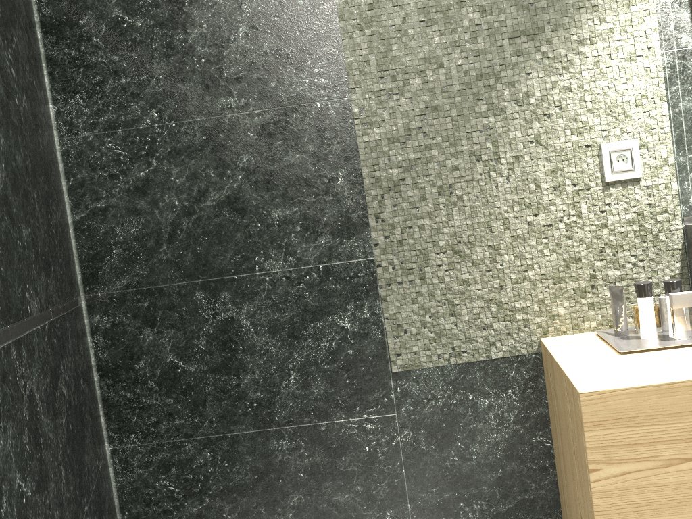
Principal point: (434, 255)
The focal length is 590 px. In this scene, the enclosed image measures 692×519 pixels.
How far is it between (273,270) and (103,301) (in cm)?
61

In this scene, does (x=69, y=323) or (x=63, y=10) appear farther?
(x=63, y=10)

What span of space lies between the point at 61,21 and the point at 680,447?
2321mm

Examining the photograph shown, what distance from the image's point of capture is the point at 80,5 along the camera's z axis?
2013 millimetres

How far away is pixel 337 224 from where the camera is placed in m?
2.03

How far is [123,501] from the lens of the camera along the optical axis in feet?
6.92

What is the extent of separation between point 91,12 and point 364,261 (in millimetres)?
1258

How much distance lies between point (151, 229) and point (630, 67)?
1720 mm

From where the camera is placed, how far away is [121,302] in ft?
6.78

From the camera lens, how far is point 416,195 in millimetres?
2009

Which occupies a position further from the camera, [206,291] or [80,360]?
[206,291]

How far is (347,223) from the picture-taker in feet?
6.64

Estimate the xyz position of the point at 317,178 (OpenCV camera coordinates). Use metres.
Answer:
(-0.40, -0.26, 2.02)

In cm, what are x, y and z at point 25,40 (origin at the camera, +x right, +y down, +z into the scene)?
(-122, -64, 177)

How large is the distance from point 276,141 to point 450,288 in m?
0.78

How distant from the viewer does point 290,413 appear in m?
2.07

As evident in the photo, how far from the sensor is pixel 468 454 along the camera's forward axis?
205 cm

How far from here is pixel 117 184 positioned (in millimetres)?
2044

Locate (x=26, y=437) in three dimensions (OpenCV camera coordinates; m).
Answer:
(-0.78, 0.35, 1.12)

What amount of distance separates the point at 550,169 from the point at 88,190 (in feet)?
5.23
